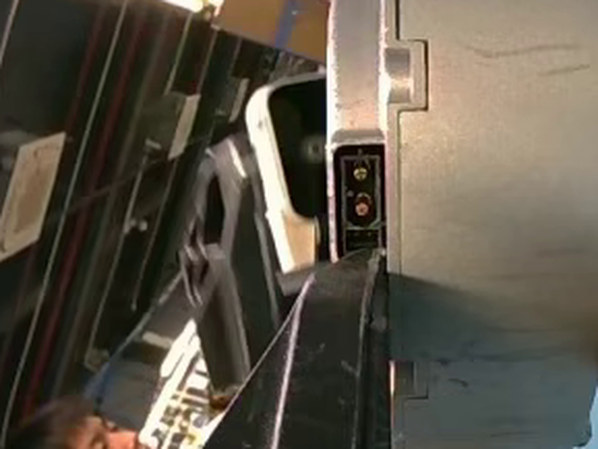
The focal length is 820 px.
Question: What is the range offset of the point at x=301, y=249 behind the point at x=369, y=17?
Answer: 2.8 in

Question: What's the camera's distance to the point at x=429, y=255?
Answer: 3.6 in

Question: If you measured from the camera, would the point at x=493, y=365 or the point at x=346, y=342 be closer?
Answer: the point at x=346, y=342

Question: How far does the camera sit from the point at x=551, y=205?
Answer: 3.5 in

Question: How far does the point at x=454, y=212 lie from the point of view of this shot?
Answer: 3.6 in

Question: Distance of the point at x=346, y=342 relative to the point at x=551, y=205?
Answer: 1.2 in

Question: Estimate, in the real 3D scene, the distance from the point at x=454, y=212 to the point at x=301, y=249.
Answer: 3.7 in

